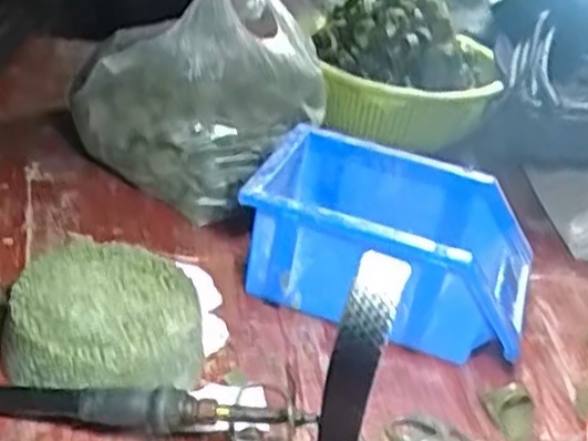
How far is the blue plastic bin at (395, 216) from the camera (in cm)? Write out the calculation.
Opposite edges: (239, 201), (528, 283)
Real span ≈ 19.9 cm
Span in the image = √((528 − 239)² + (283 − 201)²) = 300 px
Focal length ≈ 830 px
Depth = focal length × real span / span in the image = 830 × 19.9 / 300 = 55.1 cm
